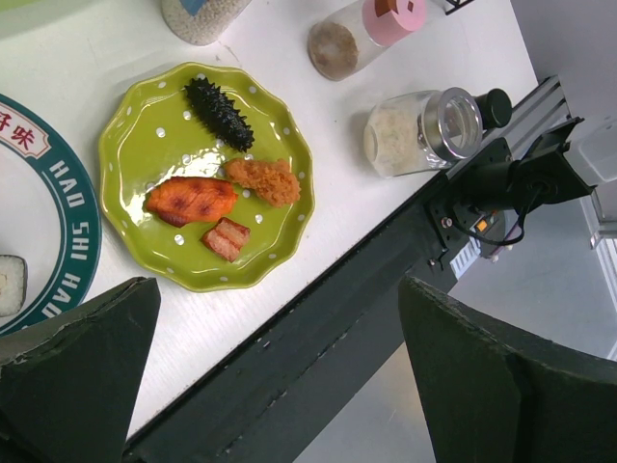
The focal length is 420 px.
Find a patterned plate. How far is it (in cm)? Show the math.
Pixel: (156, 144)
Opposite edges: (199, 64), (212, 289)
Size in pixels = √((212 − 199)² + (289 − 64)²) = 225 px
Physical size ≈ 19.0 cm
Distance from the camera = focal length × physical size / size in pixels = 420 × 19.0 / 225 = 35.5 cm
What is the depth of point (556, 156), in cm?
42.1
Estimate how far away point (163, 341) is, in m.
0.353
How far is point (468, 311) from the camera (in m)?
0.106
